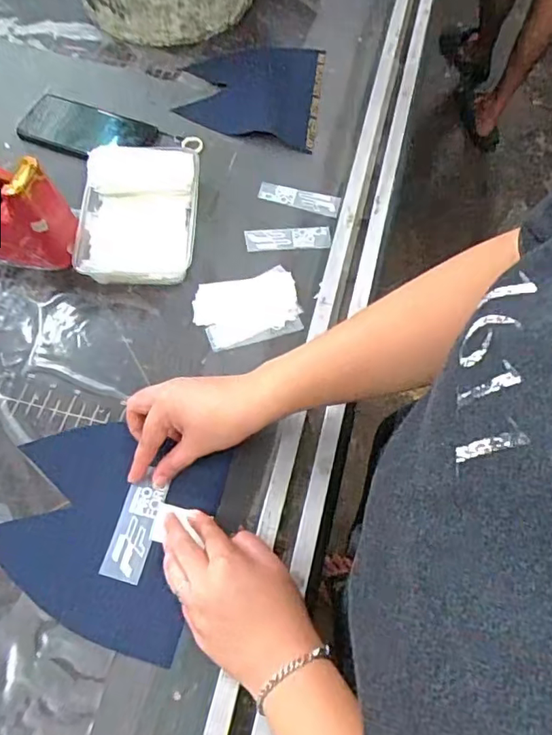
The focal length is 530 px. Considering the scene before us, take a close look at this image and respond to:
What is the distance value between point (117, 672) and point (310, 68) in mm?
715

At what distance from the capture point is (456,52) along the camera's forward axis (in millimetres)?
2070

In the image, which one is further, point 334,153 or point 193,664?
point 334,153

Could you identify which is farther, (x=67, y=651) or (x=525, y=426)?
(x=67, y=651)

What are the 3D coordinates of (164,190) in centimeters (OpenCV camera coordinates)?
(-12.3, -19.6, 58.7)

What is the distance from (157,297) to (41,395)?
0.150 metres

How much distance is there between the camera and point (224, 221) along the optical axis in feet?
2.000

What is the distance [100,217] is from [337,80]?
0.377 m

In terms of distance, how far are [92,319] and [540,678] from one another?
1.639 feet

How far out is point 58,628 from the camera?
1.401 feet

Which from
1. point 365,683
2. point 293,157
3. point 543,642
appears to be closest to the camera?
point 543,642

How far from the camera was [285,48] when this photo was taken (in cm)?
73.1

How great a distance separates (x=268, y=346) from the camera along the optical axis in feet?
1.783

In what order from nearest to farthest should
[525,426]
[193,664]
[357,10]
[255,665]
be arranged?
1. [525,426]
2. [255,665]
3. [193,664]
4. [357,10]

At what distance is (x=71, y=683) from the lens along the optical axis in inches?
16.21

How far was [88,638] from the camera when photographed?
0.424 metres

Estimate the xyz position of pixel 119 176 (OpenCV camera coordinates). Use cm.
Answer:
(-17.2, -21.0, 58.4)

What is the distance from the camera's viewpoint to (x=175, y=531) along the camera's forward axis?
1.436 ft

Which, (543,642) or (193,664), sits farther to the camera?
(193,664)

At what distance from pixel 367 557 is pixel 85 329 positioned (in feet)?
1.303

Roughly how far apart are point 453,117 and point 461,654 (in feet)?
6.824

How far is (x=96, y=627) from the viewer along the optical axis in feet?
1.402

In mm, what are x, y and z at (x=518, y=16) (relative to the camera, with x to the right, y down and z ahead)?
(881, -1277, 1935)
